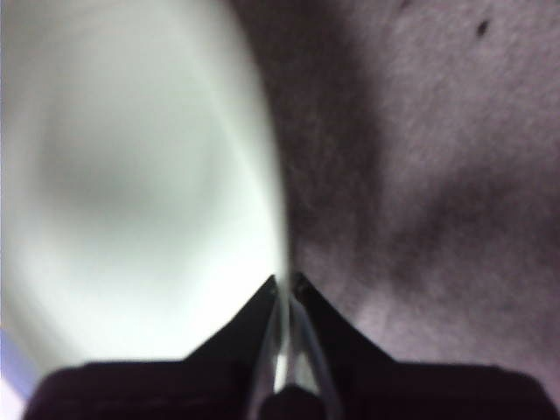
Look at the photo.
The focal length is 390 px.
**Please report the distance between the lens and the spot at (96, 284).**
0.183 m.

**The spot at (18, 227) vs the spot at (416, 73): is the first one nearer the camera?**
No.

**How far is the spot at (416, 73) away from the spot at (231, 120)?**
0.069 m.

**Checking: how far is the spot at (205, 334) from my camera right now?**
0.165 m.

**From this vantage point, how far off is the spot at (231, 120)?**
0.153 m.

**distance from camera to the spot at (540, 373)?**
0.117 m.

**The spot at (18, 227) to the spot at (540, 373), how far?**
0.220 m.

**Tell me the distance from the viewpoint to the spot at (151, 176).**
0.165 m.

